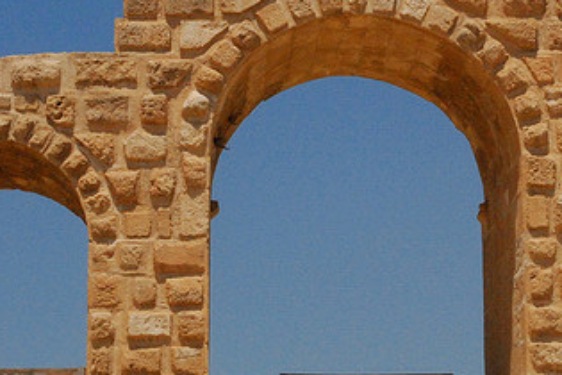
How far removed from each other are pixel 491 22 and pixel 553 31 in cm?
62

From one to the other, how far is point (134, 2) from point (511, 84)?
12.1ft

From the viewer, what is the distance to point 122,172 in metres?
16.1

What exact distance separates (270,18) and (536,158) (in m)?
2.86

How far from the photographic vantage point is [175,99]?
53.2ft

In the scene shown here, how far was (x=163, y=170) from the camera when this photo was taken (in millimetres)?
16047

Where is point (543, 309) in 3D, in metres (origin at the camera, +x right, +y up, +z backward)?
(2.43, -1.13, -15.72)

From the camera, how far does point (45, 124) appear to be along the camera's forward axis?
1620 cm

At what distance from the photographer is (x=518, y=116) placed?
16.2 metres

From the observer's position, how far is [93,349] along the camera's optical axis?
51.2 ft

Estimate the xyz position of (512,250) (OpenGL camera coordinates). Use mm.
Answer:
(2252, -615, -16480)

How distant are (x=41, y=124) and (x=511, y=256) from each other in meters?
4.69

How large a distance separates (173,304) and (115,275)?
0.61m

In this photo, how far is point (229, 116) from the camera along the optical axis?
17167 millimetres

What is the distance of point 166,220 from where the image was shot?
15926 millimetres

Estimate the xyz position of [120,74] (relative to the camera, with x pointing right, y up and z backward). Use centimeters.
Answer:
(-152, 108, -1625)

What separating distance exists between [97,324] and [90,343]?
19 centimetres

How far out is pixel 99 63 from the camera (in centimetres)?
1629
